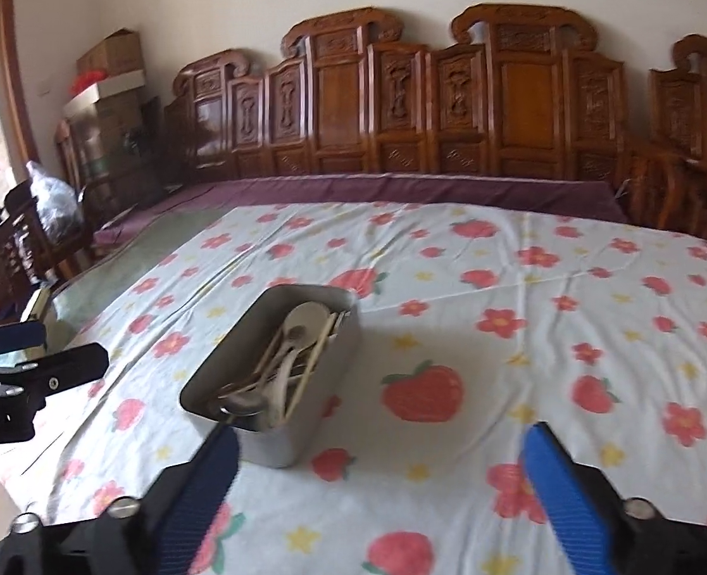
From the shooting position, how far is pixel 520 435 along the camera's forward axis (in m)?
0.298

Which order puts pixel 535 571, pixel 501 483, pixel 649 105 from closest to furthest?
pixel 535 571 → pixel 501 483 → pixel 649 105

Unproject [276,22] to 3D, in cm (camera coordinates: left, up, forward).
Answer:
(35.0, 115.1, 138.2)

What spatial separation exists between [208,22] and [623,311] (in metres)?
2.006

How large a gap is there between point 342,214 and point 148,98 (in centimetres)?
182.1

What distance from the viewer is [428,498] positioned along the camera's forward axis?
0.265 metres

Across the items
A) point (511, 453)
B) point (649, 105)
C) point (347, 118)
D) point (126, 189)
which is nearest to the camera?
point (511, 453)

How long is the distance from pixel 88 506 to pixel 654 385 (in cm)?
59.3

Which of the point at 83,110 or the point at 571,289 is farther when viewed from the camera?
the point at 83,110

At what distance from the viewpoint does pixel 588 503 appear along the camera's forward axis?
0.064 meters

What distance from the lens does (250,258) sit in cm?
67.5

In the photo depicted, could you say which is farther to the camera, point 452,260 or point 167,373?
point 452,260

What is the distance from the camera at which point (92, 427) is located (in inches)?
14.69

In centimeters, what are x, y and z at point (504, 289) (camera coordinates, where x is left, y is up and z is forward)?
(-19.6, -0.1, 48.4)

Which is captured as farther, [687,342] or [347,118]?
[347,118]

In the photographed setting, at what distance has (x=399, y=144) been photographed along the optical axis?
4.463 ft

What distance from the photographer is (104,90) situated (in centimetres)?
147.7

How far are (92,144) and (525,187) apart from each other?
1.982m

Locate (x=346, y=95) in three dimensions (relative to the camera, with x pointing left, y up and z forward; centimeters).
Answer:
(3.7, 74.3, 137.8)

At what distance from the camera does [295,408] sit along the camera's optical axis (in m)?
0.299

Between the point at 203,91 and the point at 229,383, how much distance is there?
1747 mm

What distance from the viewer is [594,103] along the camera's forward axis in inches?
39.95

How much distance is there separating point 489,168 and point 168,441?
1.258 metres
